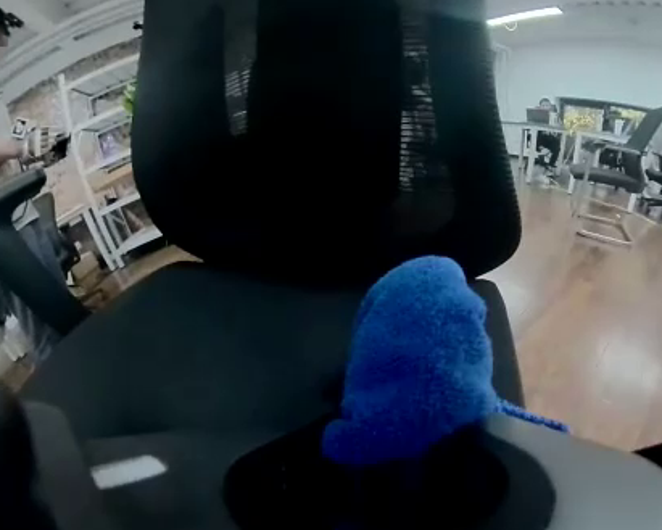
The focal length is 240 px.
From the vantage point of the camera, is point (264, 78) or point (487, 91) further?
point (264, 78)

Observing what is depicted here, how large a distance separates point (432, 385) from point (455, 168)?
0.569 ft

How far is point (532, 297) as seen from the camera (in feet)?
2.80

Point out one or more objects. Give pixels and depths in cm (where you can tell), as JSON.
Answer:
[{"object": "mesh backrest", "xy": [310, 81]}, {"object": "cloth", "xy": [419, 348], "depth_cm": 8.2}]

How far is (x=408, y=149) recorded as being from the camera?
186 millimetres

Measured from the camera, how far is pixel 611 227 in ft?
3.89

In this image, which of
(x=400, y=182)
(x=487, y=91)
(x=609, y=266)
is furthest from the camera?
(x=609, y=266)

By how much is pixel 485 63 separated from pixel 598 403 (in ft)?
3.00

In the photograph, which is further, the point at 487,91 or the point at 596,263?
the point at 596,263

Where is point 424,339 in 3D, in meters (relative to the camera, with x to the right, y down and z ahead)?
(0.034, 0.028, 0.083)

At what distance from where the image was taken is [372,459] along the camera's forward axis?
0.07 m

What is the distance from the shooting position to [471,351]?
77 millimetres

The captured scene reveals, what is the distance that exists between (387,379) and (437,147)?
17.9cm

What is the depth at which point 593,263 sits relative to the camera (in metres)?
0.91

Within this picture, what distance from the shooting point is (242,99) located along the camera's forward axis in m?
0.22

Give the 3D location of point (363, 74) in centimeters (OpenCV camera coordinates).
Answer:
(1.8, -15.6, 17.3)

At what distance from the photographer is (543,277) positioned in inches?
37.13

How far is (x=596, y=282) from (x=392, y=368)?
1489 mm
